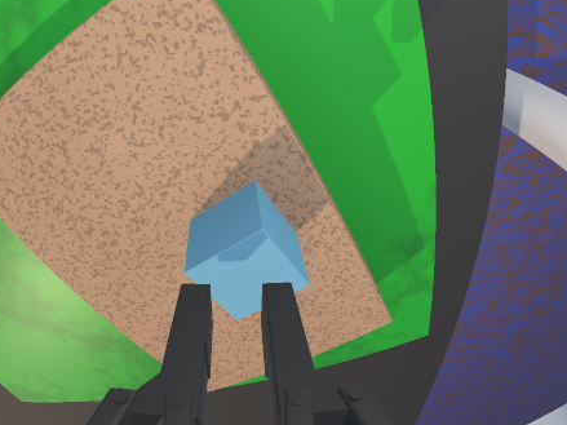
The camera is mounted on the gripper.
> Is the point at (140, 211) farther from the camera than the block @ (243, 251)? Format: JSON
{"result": true}
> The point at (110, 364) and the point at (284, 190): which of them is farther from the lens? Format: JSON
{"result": "point at (110, 364)"}
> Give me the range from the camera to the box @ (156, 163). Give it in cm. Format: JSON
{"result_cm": 15.4}
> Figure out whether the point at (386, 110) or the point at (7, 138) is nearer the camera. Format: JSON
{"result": "point at (7, 138)"}
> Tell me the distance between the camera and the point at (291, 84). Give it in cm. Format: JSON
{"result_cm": 18.0}
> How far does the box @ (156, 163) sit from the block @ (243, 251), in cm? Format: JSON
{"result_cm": 5.5}
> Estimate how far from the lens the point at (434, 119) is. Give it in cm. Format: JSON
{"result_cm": 20.2}
